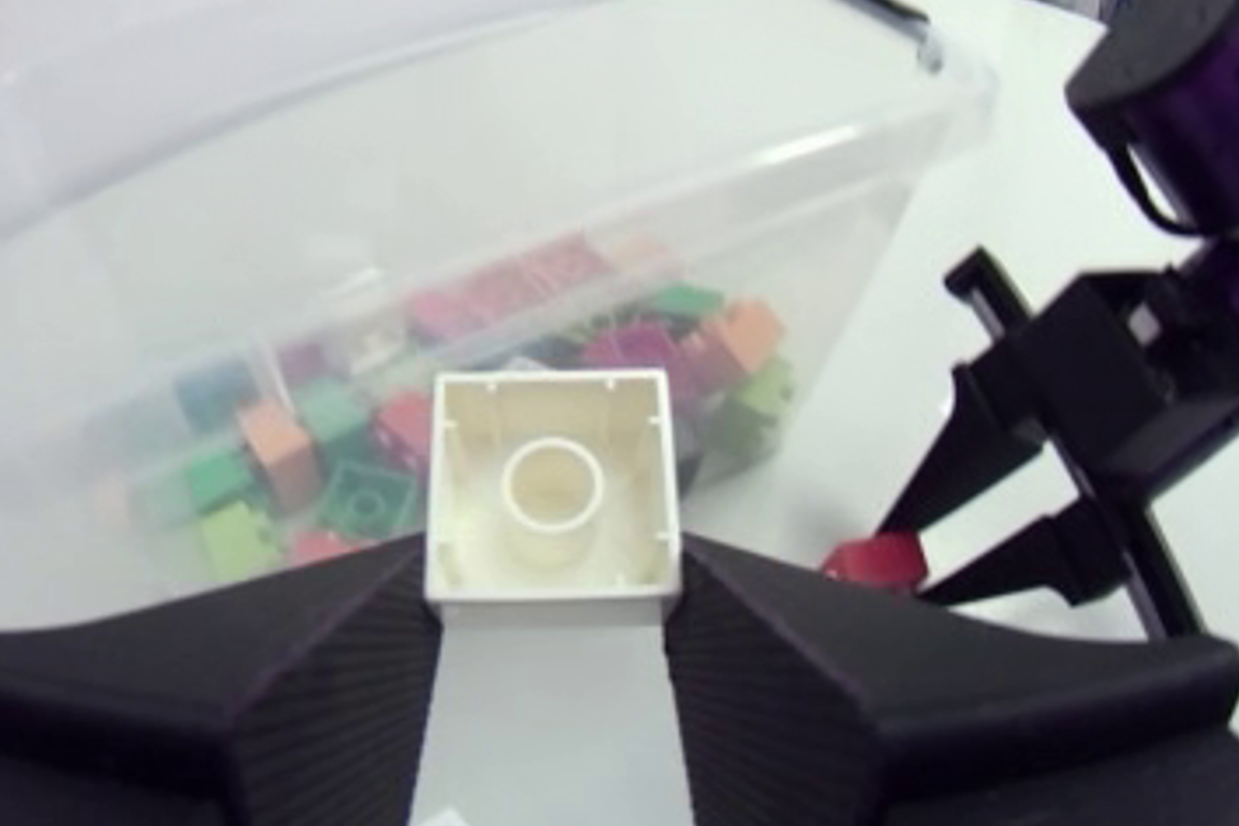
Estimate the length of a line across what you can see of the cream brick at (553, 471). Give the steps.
Actual size ~ 2.9 cm
Endpoints: (553, 372), (553, 600)
Apparent size = 600 - 372 = 228 px
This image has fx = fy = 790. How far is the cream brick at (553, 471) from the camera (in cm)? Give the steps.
Depth = focal length * actual size / apparent size = 790 * 2.9 / 228 = 10.0 cm
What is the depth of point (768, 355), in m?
0.247
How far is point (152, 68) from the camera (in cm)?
22.3
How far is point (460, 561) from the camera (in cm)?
9.4
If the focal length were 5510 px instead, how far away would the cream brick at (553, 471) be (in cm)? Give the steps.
Depth = focal length * actual size / apparent size = 5510 * 2.9 / 228 = 70.1 cm
